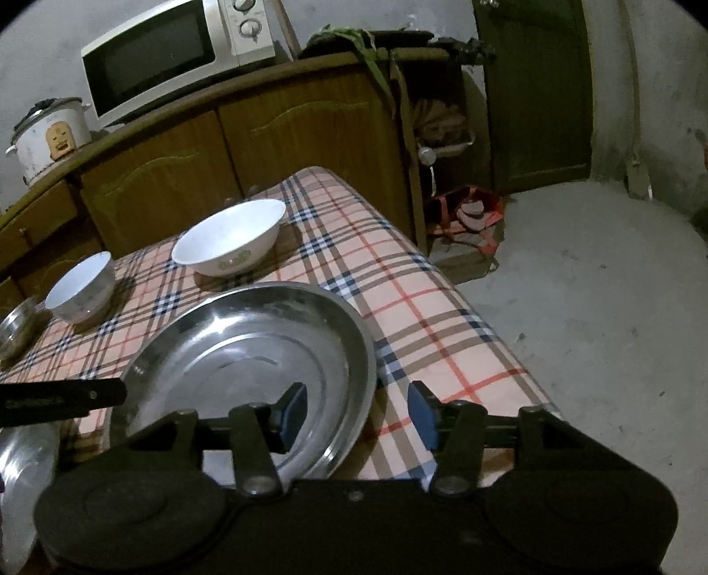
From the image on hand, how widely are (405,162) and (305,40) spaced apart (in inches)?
24.59

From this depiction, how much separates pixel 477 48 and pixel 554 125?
3.283 feet

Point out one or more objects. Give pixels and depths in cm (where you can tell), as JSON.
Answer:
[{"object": "concrete floor", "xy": [597, 287], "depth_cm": 83.9}, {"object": "wooden cabinet", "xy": [265, 146], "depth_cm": 60.2}, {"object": "microwave", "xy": [172, 53]}, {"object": "red bag", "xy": [469, 212], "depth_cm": 95.8}, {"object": "rice cooker", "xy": [48, 132]}]

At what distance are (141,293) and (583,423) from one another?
83.9 centimetres

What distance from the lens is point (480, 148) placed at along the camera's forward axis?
1.193 m

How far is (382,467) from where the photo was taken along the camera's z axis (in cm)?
16.5

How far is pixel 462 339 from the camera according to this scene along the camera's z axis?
21.8cm

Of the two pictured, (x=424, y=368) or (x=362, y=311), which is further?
(x=362, y=311)

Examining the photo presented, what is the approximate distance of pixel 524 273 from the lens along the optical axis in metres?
0.952

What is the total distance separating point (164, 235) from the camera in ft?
2.118

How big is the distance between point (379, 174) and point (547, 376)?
605 mm

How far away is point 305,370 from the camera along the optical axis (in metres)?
0.228

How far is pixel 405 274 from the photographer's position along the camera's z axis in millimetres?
287

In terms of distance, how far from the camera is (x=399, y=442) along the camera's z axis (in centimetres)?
17.5

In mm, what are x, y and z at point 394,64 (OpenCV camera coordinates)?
(85, -533, 564)

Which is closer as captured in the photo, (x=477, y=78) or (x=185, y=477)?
(x=185, y=477)

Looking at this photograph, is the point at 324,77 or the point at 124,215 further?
the point at 124,215

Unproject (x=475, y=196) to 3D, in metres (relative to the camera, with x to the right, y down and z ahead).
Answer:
(0.381, -0.366, 0.959)
